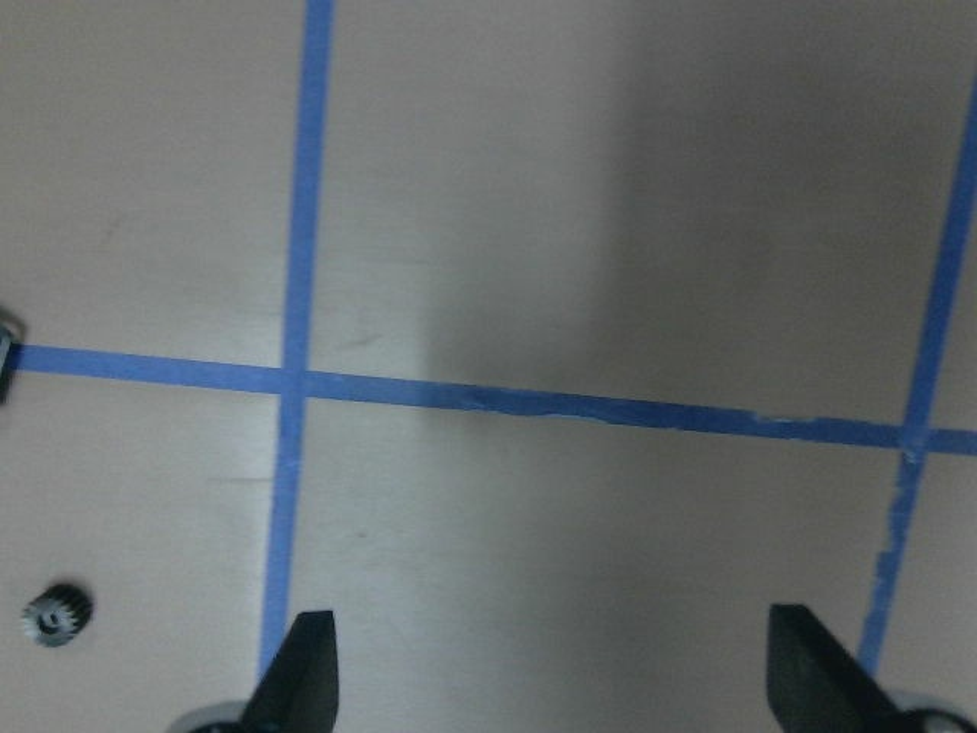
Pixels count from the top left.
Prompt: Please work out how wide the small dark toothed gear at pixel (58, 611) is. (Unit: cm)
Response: 2.8 centimeters

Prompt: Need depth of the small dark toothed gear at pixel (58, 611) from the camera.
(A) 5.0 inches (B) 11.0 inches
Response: (B)

